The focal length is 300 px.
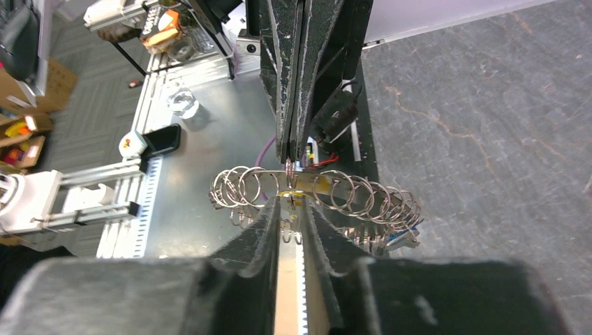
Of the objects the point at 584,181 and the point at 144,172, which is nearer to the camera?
the point at 584,181

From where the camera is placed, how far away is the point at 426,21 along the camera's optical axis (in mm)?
675

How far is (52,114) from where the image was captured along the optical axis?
244.5 centimetres

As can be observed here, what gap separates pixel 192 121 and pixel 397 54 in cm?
51.2

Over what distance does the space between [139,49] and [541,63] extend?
2498 mm

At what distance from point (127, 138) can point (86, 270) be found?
81.5 centimetres

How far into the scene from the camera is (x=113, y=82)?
2.38 meters

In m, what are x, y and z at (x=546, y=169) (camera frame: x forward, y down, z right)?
(0.472, 0.002, 0.400)

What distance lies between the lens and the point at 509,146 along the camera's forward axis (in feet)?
1.65

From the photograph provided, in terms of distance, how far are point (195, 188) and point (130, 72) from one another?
2180 mm

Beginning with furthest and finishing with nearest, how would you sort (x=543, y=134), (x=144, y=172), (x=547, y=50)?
(x=144, y=172) → (x=547, y=50) → (x=543, y=134)

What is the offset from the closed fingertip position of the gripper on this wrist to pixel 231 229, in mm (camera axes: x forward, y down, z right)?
(443, 103, -123)

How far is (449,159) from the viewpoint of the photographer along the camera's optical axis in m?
0.53

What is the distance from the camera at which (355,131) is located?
1.993 feet

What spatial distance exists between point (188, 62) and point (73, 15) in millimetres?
320

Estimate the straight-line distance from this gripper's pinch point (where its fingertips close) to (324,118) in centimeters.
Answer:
34.5

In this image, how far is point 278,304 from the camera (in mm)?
506

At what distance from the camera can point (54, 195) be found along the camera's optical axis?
74.4cm

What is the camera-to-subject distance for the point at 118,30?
4.302 feet

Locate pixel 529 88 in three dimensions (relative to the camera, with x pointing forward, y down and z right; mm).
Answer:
(536, -143, 423)

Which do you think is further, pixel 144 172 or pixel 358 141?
pixel 144 172

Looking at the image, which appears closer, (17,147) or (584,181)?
(584,181)

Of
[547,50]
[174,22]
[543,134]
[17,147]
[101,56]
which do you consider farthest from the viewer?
[101,56]

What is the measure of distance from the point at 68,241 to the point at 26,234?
1.24 metres

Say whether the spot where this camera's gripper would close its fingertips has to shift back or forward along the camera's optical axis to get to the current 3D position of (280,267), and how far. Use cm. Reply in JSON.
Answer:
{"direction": "forward", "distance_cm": 38.2}

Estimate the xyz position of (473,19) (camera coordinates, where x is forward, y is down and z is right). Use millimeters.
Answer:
(639, -320, 384)

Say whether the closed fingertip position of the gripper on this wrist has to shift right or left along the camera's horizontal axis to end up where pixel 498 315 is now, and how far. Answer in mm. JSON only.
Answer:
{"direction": "right", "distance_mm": 23}
